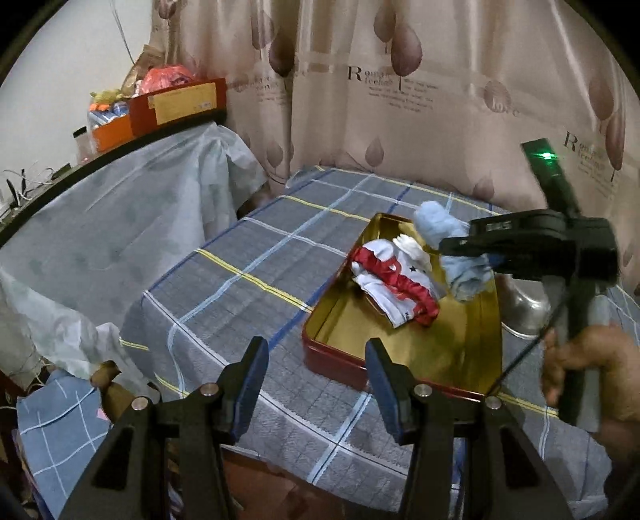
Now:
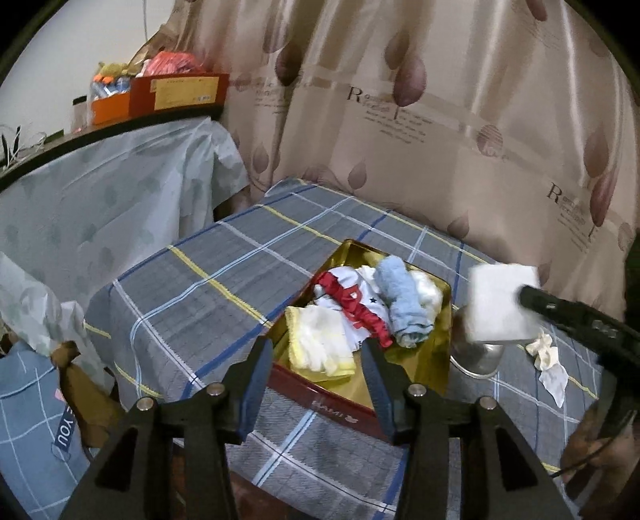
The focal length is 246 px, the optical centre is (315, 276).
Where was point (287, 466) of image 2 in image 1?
[345, 456]
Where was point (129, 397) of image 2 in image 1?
hidden
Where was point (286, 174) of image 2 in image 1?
[303, 163]
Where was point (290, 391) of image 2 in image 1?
[341, 374]
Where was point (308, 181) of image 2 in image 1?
[325, 166]
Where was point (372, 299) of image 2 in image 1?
[412, 268]
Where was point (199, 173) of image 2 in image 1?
[215, 178]
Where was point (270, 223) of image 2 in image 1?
[295, 211]
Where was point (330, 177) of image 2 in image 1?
[347, 159]
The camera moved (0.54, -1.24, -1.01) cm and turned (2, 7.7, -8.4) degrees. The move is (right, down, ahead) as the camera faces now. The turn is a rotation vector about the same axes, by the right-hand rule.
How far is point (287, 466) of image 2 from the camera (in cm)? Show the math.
Same point in image 1: (345, 456)
Lens distortion: too large to triangulate
Depth by eye ≈ 15.9 cm
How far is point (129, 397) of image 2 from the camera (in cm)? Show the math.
Same point in image 1: hidden, so can't triangulate
Depth by eye ≈ 25.1 cm
